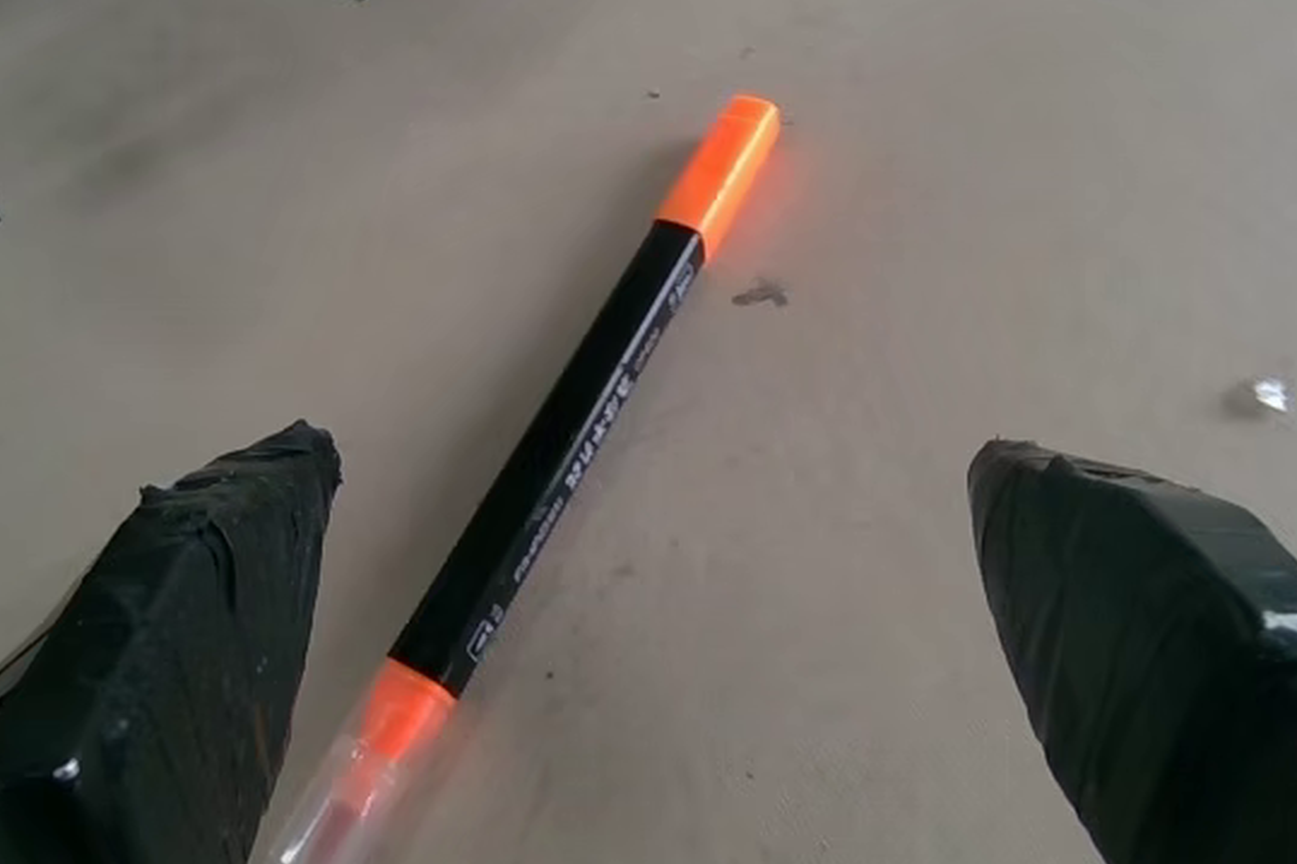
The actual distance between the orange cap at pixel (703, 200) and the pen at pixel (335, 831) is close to 11 centimeters.
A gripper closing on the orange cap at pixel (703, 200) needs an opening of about 1 centimeter.
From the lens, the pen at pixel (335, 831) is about 13 centimeters away.
